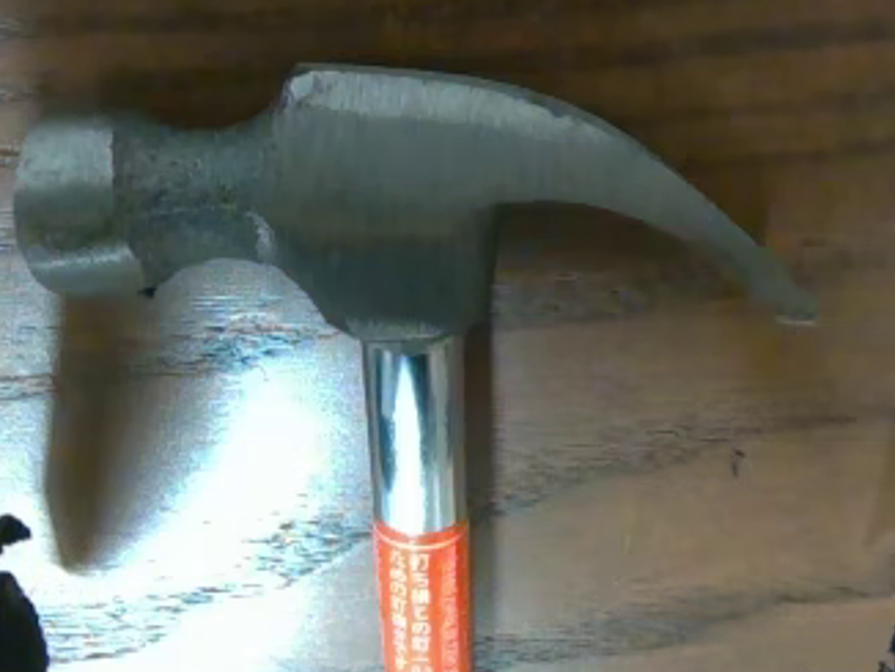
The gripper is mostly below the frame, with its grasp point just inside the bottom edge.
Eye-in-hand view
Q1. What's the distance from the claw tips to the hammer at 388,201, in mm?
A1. approximately 50 mm

